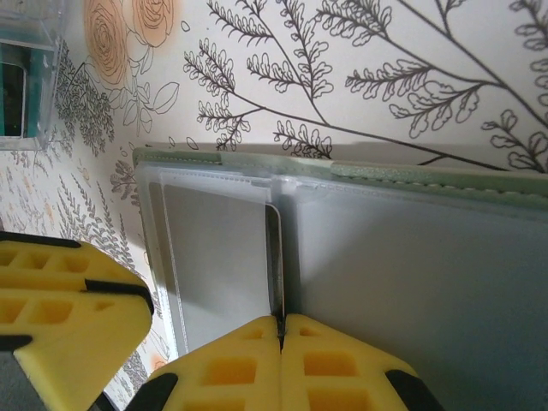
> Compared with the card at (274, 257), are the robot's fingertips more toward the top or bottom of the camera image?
bottom
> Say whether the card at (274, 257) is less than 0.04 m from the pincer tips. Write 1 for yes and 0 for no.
1
